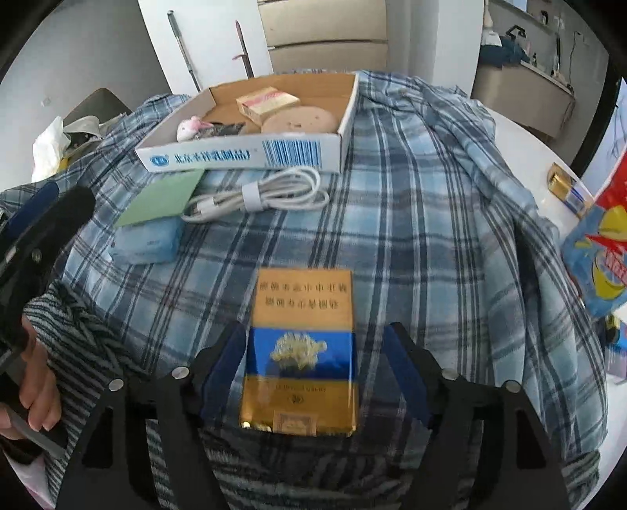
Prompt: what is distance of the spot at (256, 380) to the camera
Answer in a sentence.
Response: Looking through the camera, the spot at (256, 380) is about 0.095 metres away.

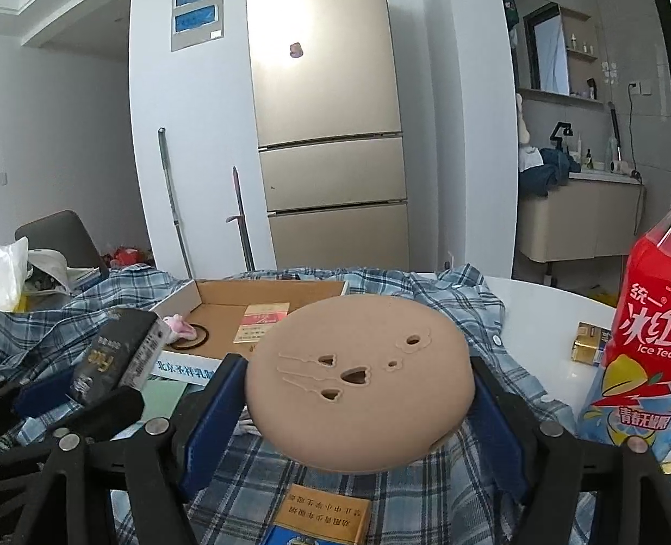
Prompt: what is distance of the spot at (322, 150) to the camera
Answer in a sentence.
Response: Looking through the camera, the spot at (322, 150) is about 1.141 metres away.

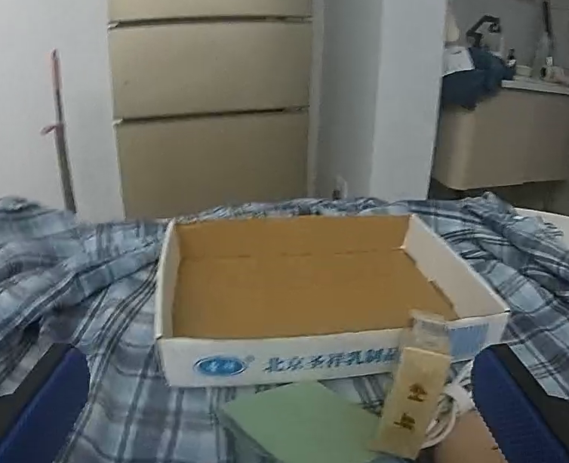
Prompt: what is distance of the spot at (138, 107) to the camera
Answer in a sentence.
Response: Looking through the camera, the spot at (138, 107) is about 1.105 metres away.

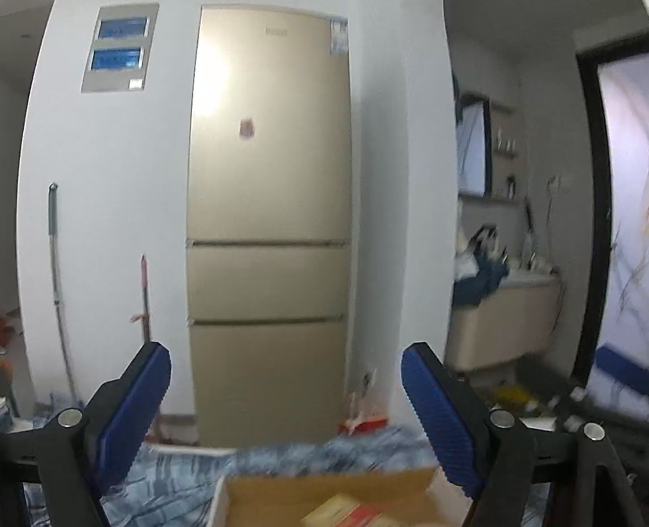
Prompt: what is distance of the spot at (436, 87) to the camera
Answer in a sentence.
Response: Looking through the camera, the spot at (436, 87) is about 1.281 metres away.

